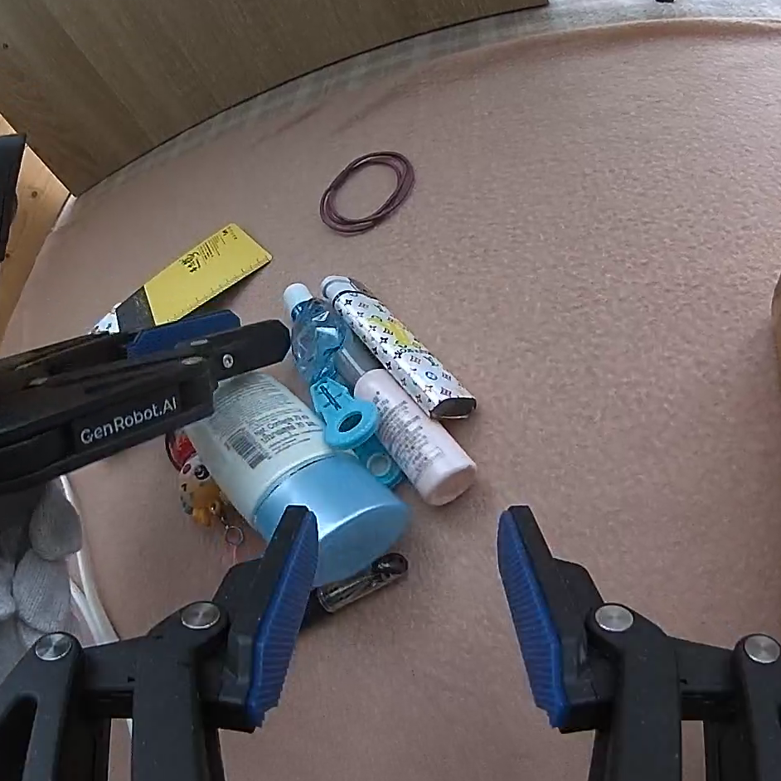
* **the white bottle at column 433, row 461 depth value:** 0.159 metres
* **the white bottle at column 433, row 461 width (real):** 0.017 metres
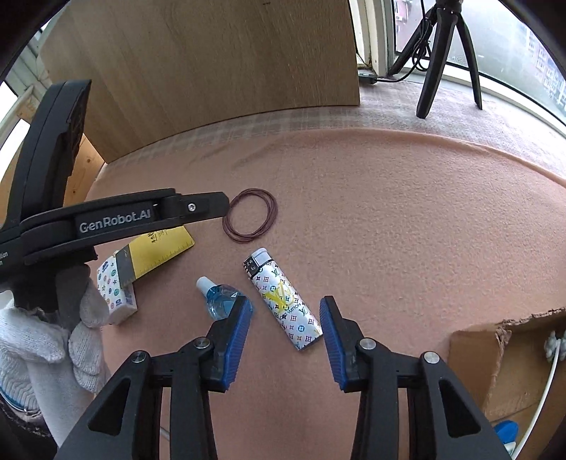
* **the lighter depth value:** 0.150 metres
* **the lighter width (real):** 0.023 metres
